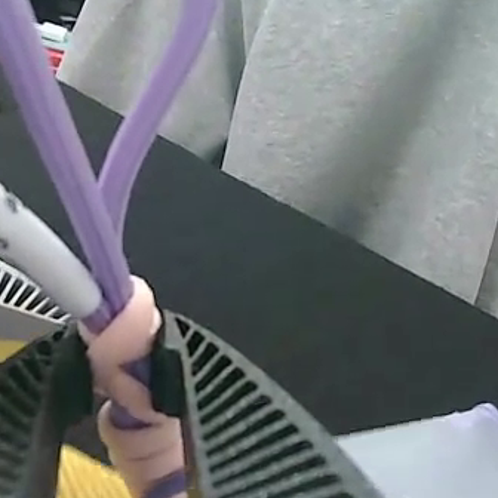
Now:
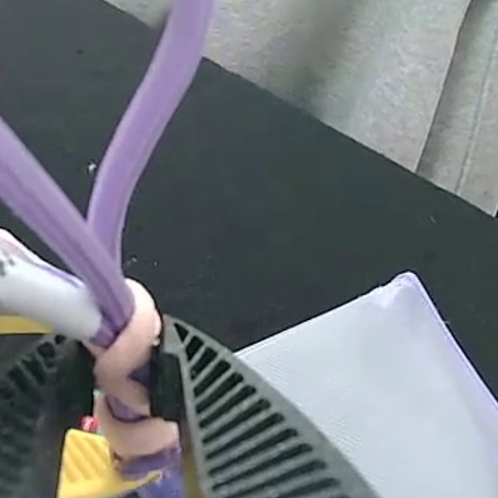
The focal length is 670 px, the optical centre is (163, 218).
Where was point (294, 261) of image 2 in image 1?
[357, 391]
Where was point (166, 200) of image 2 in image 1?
[217, 321]
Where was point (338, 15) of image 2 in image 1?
[384, 152]
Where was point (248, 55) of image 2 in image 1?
[293, 189]
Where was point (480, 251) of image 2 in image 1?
out of view
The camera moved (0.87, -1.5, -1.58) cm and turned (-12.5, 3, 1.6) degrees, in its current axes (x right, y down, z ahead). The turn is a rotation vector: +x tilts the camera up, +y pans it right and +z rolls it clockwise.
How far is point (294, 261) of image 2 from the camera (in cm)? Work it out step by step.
Same point in image 1: (357, 391)
Lens distortion: small
Without the rotation = (357, 391) rotated by (12.5, -3, -1.6) degrees = (317, 235)
Shift in y = 235 - 261 = -26 px
Pixels from centre = 235 - 218 = 17 px
Depth = (focal length · move down - pixels from centre · move ahead) / shift = (670 · (-1.5) - 17 · (-1.58)) / (-26) = (-1005 - (-26.86)) / (-26) = -978.14 / (-26) = 37.6 cm
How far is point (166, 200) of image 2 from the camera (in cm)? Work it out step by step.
Same point in image 1: (217, 321)
Lens distortion: small
Without the rotation = (217, 321) rotated by (12.5, -3, -1.6) degrees = (182, 173)
Shift in y = 173 - 200 = -27 px
Pixels from centre = 173 - 218 = -45 px
Depth = (focal length · move down - pixels from centre · move ahead) / shift = (670 · (-1.5) - (-45) · (-1.58)) / (-27) = (-1005 - 71.1) / (-27) = -1076.1 / (-27) = 39.9 cm
